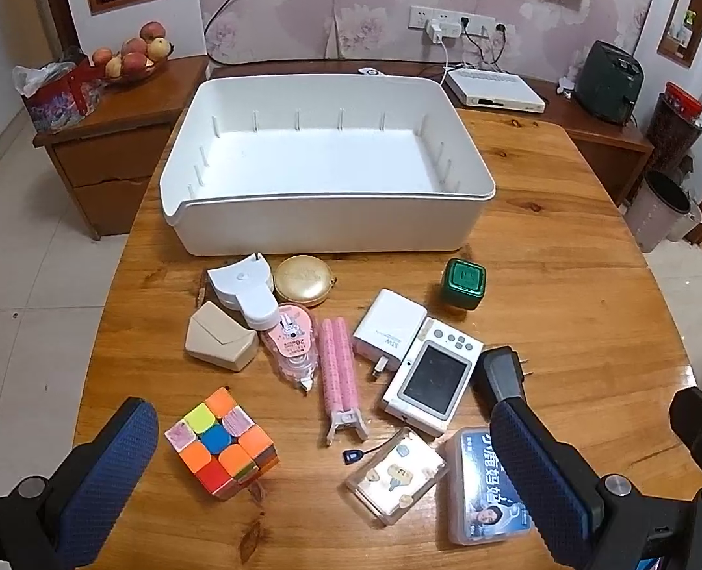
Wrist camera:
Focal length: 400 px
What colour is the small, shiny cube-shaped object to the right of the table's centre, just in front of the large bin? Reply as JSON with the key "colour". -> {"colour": "green"}
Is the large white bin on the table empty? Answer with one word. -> Yes
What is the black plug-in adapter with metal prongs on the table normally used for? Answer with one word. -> Charging
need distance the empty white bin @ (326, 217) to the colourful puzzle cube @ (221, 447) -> roughly 20.7 cm
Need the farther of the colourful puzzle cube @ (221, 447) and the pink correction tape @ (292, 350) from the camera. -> the pink correction tape
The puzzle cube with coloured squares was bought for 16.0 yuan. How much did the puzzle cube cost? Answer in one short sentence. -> The puzzle cube cost 16.0 yuan.
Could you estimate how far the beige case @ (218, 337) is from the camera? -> roughly 30.5 cm
